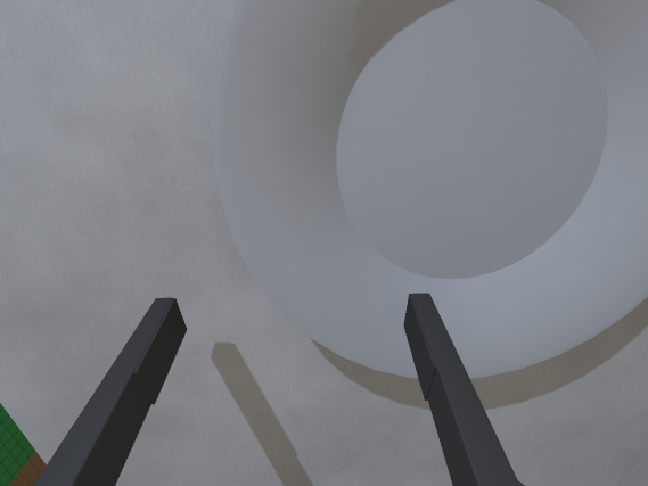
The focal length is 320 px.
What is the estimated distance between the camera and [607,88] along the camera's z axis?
9.6 centimetres

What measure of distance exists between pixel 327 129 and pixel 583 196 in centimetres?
8.9

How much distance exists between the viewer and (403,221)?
0.346ft

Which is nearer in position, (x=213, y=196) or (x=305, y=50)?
(x=305, y=50)

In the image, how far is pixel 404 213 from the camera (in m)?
0.10

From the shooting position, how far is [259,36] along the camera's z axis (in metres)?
0.07

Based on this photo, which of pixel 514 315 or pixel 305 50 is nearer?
pixel 305 50

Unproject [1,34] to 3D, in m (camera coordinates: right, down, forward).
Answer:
(-0.086, -0.056, 0.082)

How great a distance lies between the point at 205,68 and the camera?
8.9 centimetres

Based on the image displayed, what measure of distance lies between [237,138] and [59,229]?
0.228 ft

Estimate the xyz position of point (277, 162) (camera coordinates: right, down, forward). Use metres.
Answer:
(-0.013, -0.023, 0.088)

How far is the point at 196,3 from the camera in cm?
8.4

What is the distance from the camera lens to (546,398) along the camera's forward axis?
0.14 meters

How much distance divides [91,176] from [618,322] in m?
0.20

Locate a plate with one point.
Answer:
(456, 148)

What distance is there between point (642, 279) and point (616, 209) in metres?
0.03

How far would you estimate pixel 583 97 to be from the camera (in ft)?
0.32
